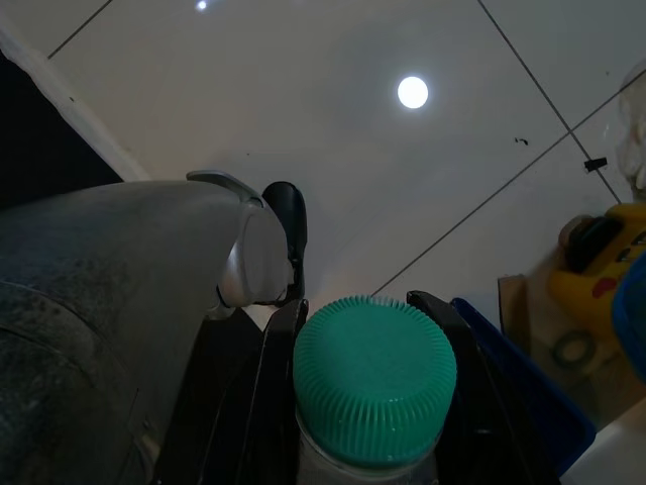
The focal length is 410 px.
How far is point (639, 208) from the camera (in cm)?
63.3
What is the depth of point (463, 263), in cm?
67.1
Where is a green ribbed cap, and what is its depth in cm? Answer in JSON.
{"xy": [372, 373], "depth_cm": 6.6}
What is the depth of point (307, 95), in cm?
62.6
